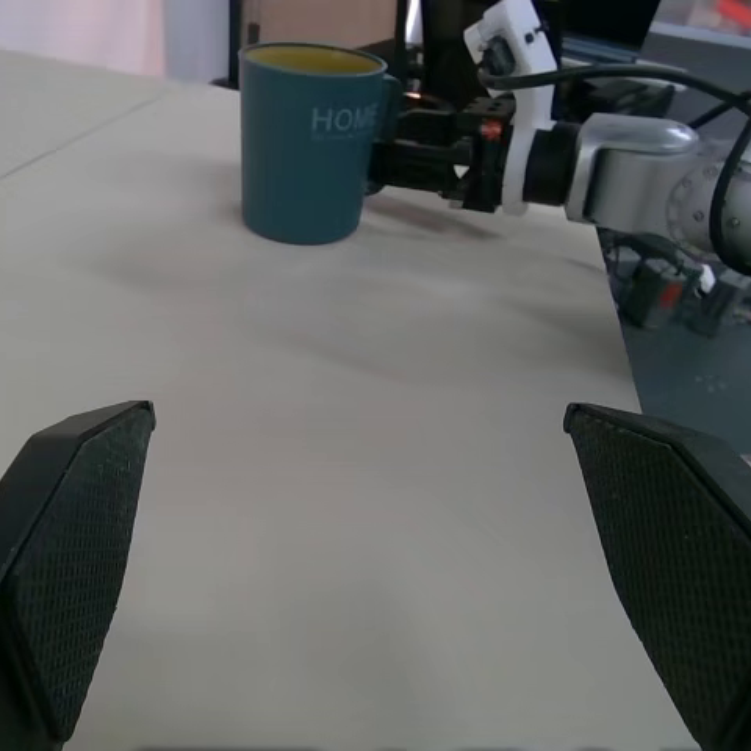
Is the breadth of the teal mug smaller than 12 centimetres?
Yes.
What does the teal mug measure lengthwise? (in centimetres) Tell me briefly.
12.0 centimetres end to end.
